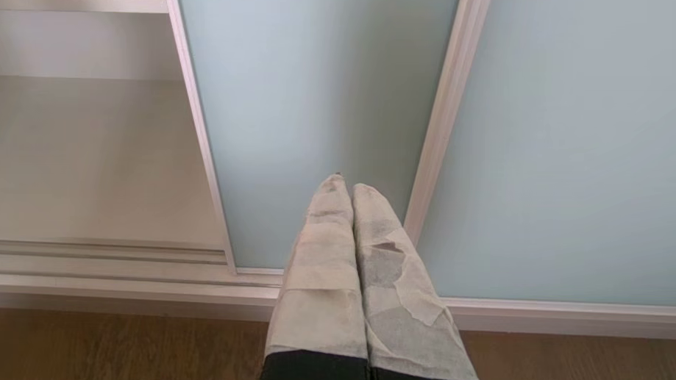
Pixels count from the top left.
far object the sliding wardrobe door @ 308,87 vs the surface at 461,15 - The sliding wardrobe door @ 308,87
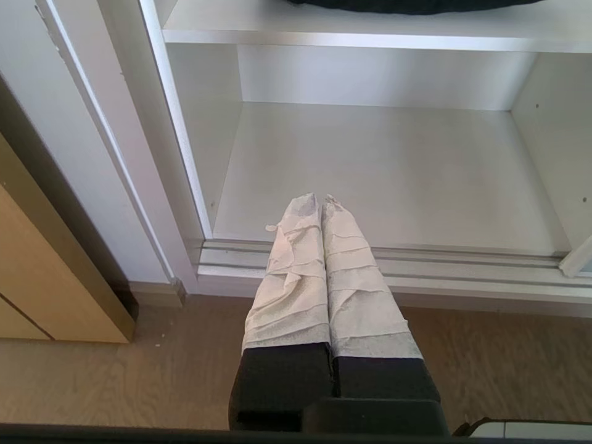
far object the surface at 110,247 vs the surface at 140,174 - The surface at 110,247
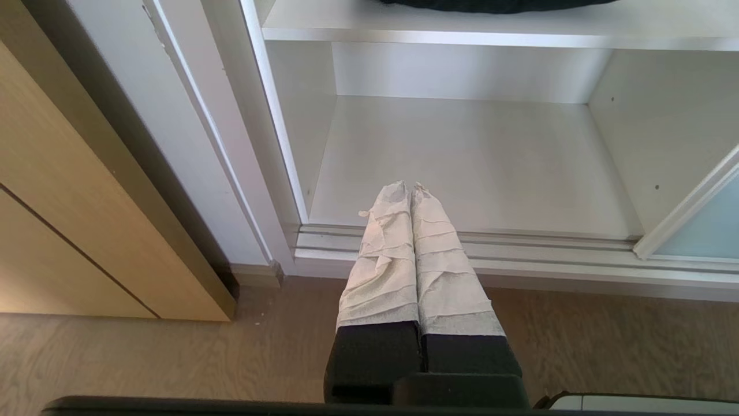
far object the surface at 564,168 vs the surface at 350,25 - The surface at 564,168
